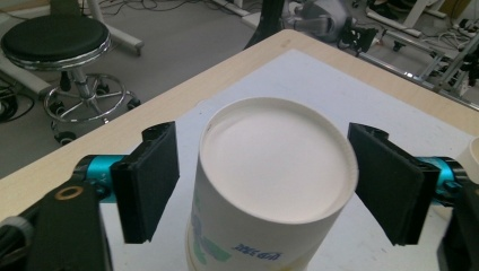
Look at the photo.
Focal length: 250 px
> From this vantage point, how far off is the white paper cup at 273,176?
Around 0.085m.
